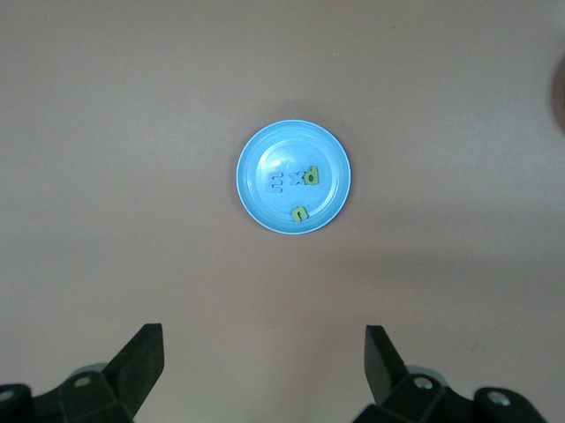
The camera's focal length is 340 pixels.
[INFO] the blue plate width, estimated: 19.8 cm
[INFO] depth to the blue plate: 61.4 cm
